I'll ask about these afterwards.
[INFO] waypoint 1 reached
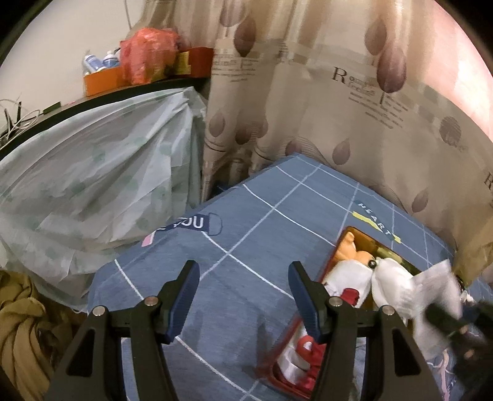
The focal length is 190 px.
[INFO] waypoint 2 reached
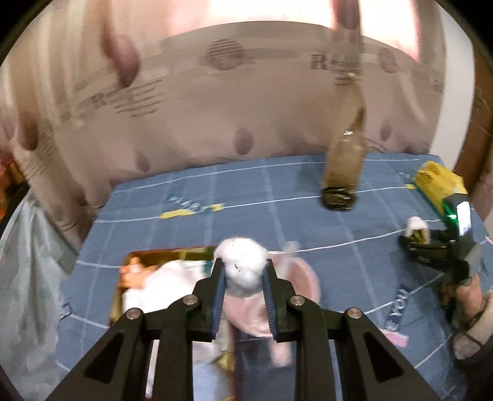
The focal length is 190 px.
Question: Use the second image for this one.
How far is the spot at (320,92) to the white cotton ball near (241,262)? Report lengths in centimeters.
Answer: 44.1 cm

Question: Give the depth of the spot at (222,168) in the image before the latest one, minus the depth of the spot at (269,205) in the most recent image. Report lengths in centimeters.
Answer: 31.2 cm

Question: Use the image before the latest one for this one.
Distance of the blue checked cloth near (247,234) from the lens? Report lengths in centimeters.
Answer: 28.0 cm

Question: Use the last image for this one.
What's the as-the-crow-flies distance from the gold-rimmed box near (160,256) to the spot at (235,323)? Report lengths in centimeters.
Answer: 16.7 cm

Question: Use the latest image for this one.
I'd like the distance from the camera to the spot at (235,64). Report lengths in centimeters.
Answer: 31.1 cm

